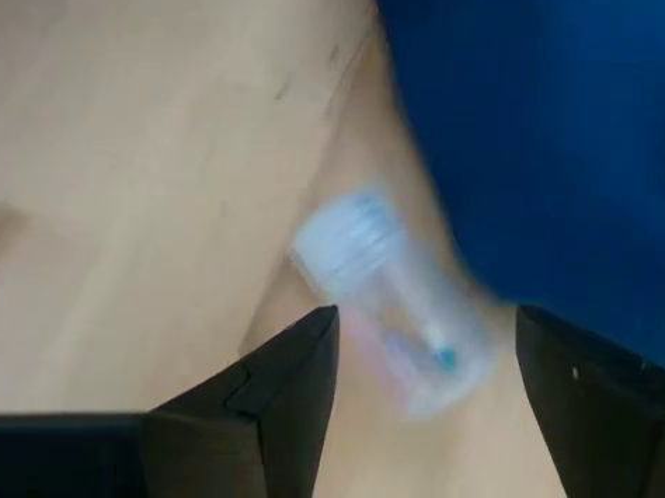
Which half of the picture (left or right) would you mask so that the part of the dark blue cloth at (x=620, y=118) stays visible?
left
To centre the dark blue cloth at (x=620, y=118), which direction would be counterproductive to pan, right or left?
left
